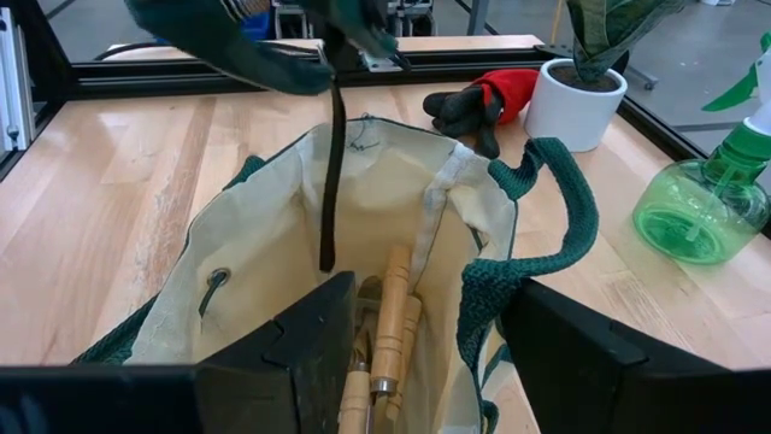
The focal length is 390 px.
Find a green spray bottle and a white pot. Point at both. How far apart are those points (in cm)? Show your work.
Green spray bottle: at (702, 210), depth ≈ 32.1 cm
White pot: at (571, 113), depth ≈ 43.3 cm
Gap across the image ≈ 12.4 cm
Depth gap = 43.3 − 32.1 = 11.2 cm
Total distance = √(gap across the image² + depth gap²) = √(12.4² + 11.2²) = 16.7 cm
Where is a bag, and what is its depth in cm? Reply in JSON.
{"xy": [407, 204], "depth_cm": 19.0}
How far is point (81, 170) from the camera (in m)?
0.399
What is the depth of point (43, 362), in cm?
25.6
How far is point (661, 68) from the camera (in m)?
2.797
